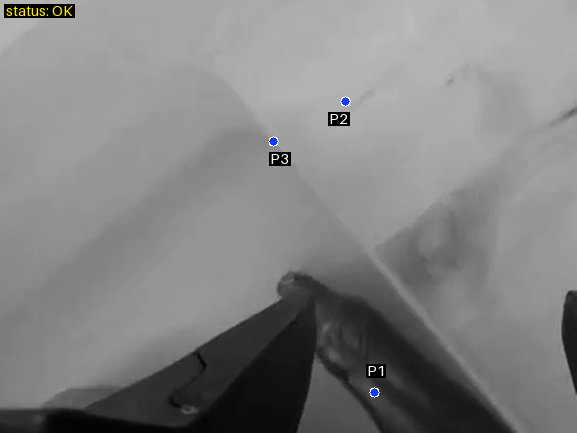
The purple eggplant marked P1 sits 15.1 centimetres from the camera.
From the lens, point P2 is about 19.2 centimetres away.
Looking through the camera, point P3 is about 19.7 centimetres away.
